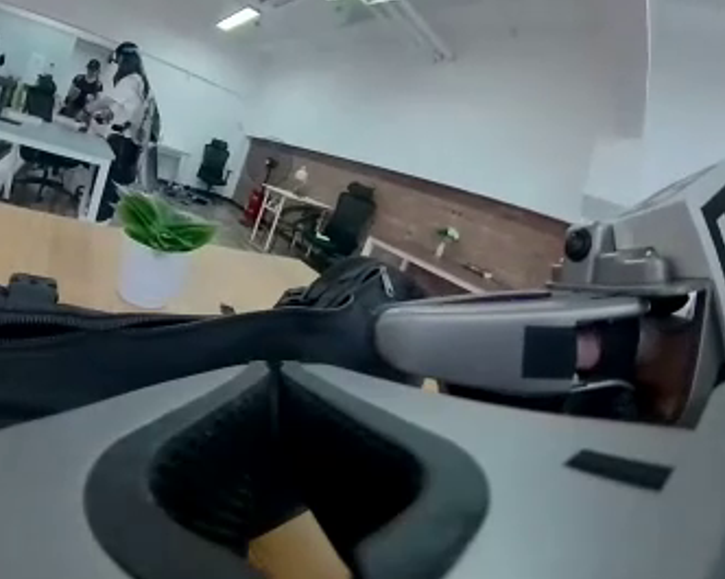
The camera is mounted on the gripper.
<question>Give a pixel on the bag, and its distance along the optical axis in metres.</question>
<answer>(7, 374), 0.08 metres</answer>
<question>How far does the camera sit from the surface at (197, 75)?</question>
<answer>About 4.30 metres</answer>
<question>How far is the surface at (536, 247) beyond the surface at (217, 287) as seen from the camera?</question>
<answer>About 2.23 metres</answer>
